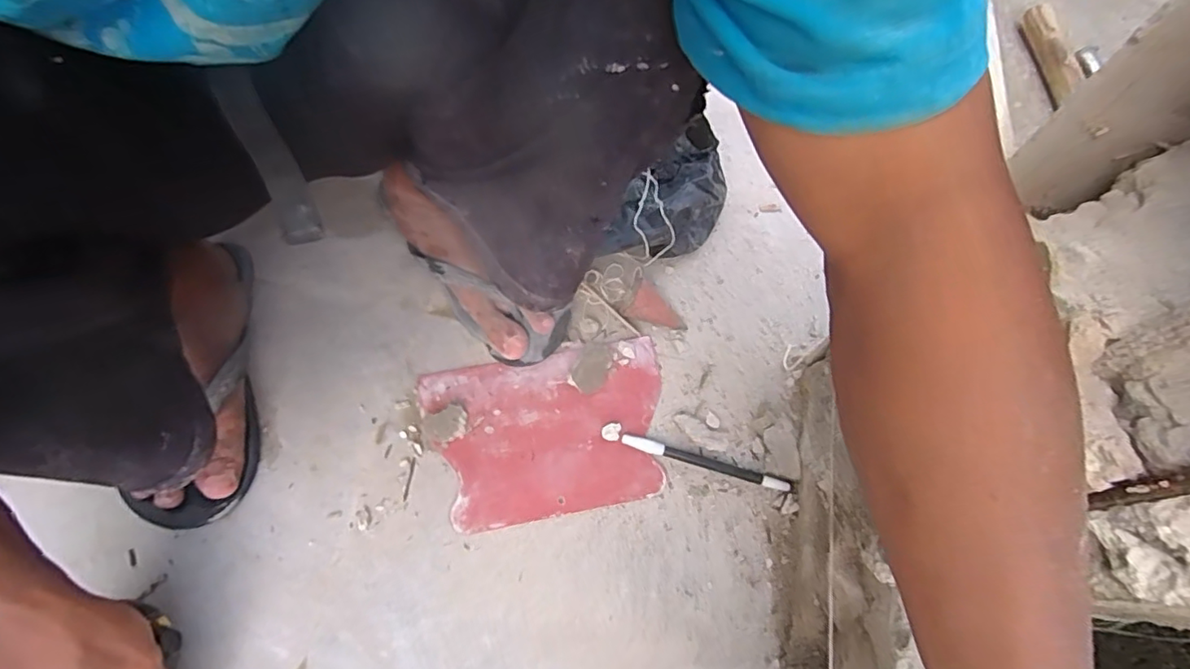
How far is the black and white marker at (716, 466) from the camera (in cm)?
48.7
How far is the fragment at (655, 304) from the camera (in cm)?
53.6
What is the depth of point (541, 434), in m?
0.491
